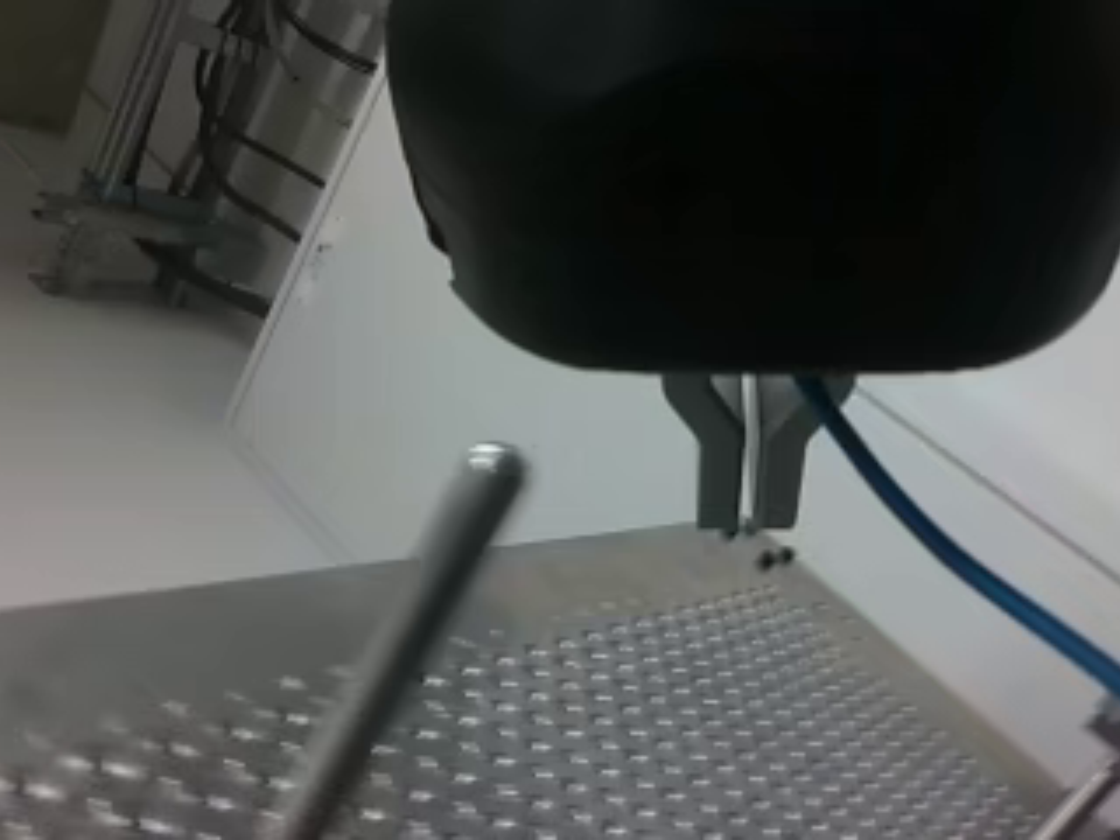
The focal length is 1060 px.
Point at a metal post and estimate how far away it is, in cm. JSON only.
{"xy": [491, 481], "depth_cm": 18.9}
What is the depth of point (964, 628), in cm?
107.6
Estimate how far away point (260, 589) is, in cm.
37.6
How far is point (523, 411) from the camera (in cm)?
138.3
